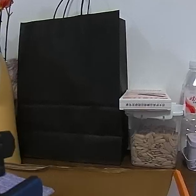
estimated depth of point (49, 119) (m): 0.53
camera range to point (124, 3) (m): 0.57
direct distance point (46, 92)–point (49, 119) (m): 0.06
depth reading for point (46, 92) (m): 0.53
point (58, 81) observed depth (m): 0.52
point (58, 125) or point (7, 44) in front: point (58, 125)
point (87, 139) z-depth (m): 0.51
